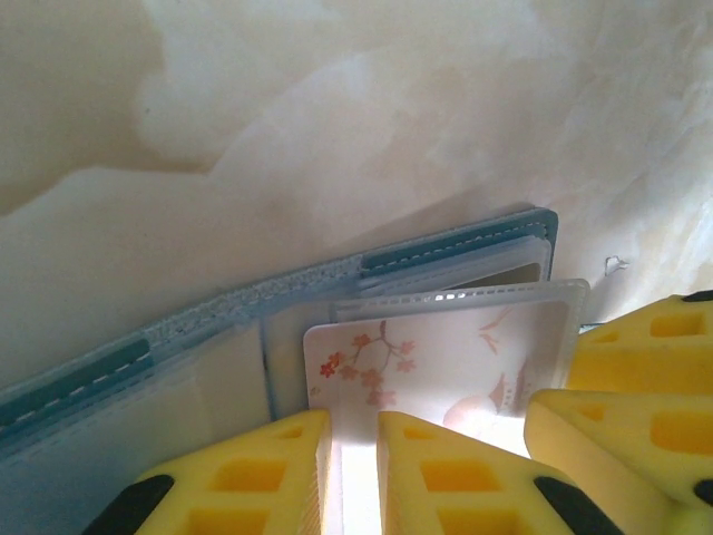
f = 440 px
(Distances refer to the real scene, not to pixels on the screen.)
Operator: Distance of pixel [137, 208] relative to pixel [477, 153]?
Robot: approximately 6.8 centimetres
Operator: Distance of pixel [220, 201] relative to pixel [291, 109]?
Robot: approximately 1.9 centimetres
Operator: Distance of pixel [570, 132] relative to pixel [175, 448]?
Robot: approximately 11.3 centimetres
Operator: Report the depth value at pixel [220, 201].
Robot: approximately 7.0 centimetres
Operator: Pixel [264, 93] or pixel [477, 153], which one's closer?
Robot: pixel [264, 93]
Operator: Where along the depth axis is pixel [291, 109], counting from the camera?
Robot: approximately 7.0 centimetres
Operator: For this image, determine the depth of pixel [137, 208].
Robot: approximately 6.4 centimetres
